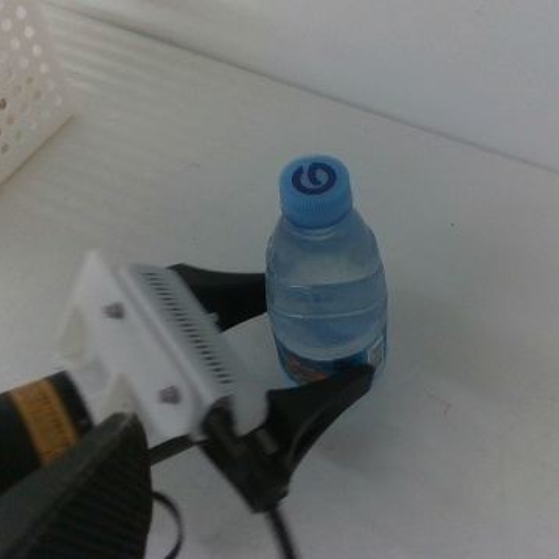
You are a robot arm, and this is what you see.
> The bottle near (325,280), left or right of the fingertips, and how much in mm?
left by 7
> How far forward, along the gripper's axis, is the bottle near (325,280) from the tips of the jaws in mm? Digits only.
201
